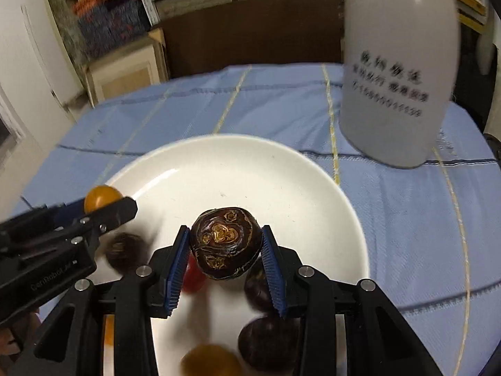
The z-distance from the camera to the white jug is 16 centimeters.
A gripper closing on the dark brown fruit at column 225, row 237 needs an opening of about 4 centimeters.
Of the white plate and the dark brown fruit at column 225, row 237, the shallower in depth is the dark brown fruit.
